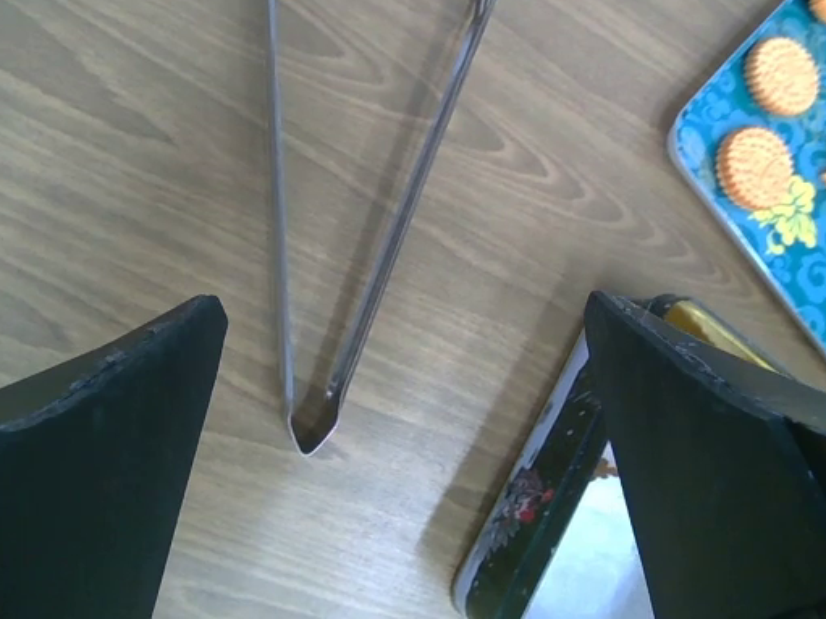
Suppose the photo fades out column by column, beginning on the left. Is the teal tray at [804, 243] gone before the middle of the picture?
no

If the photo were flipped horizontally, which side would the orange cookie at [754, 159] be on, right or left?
left

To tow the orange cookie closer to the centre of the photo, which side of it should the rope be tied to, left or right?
left

